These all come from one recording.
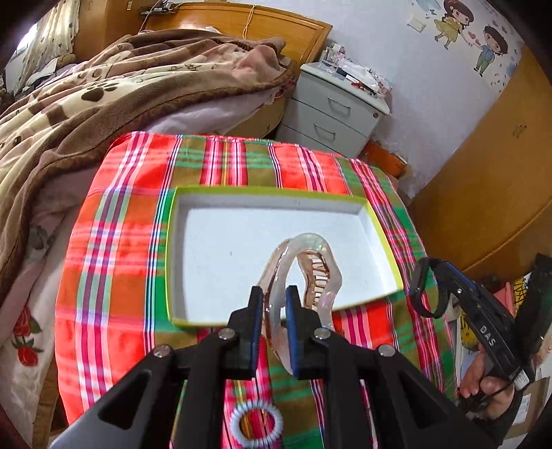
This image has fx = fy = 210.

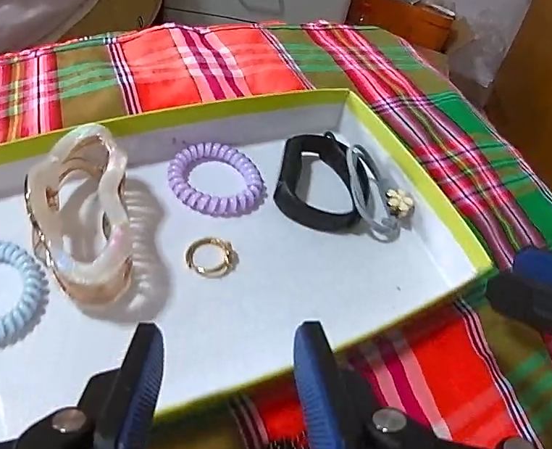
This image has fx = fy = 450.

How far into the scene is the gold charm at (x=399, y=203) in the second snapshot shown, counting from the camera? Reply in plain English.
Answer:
Looking through the camera, the gold charm at (x=399, y=203) in the second snapshot shown is about 253 mm away.
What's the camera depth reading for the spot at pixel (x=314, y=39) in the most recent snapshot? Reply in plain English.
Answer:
The camera is separated from the spot at pixel (x=314, y=39) in the most recent snapshot by 394 mm.
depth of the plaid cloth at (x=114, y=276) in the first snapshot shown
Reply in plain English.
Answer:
The estimated depth of the plaid cloth at (x=114, y=276) in the first snapshot shown from the camera is 177 mm.
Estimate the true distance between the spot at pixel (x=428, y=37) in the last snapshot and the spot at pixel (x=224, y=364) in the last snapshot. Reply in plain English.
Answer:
The 3D distance between the spot at pixel (x=428, y=37) in the last snapshot and the spot at pixel (x=224, y=364) in the last snapshot comes to 1161 mm.
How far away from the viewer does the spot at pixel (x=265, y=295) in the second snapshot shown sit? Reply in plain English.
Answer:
The camera sees the spot at pixel (x=265, y=295) in the second snapshot shown at a depth of 214 mm.
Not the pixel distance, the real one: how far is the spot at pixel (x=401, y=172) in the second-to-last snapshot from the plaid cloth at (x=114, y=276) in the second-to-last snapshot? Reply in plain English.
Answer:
The actual distance between the spot at pixel (x=401, y=172) in the second-to-last snapshot and the plaid cloth at (x=114, y=276) in the second-to-last snapshot is close to 1366 mm.
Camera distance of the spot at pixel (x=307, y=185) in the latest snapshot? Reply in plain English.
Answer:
The spot at pixel (x=307, y=185) in the latest snapshot appears at a camera distance of 268 mm.
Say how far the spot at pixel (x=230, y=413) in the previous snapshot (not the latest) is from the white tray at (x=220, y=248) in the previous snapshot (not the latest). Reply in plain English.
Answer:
The real-world distance between the spot at pixel (x=230, y=413) in the previous snapshot (not the latest) and the white tray at (x=220, y=248) in the previous snapshot (not the latest) is approximately 178 mm.
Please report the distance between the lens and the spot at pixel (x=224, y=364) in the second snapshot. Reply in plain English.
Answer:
Along the camera's viewing axis, the spot at pixel (x=224, y=364) in the second snapshot is 188 mm out.
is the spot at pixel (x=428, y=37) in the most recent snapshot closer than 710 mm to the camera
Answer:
No
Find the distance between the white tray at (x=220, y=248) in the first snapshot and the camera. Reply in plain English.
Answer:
Looking through the camera, the white tray at (x=220, y=248) in the first snapshot is about 233 mm away.
